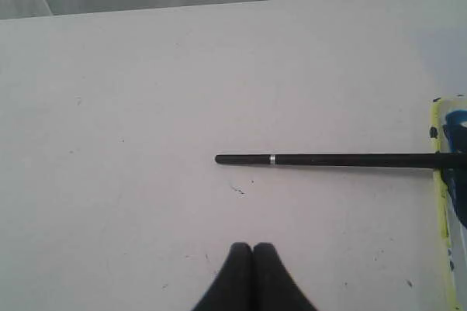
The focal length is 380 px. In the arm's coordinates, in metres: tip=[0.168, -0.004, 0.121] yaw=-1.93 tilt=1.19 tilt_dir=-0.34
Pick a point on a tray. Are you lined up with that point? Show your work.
Tray: at (445, 225)
Going straight down, the gripper lands: below the image
Error right in the image ≈ 0.132 m
Error up in the image ≈ 0.106 m
Image right, in the arm's axes = (cos(yaw), sin(yaw)) = (cos(-1.93), sin(-1.93)) = (-0.352, -0.936)
Image up, in the arm's axes = (-sin(yaw), cos(yaw)) = (0.936, -0.352)
Move = error right · image right + error up · image up = 0.132 · (-0.352, -0.936) + 0.106 · (0.936, -0.352) = (0.053, -0.161) m
Target = tip + move = (0.168, -0.004) + (0.053, -0.161) = (0.221, -0.165) m
Length of the move = √(0.053² + (-0.161)²) = 0.169 m
Lined up (within 0.02 m)? 0.169 ≥ 0.02, so no
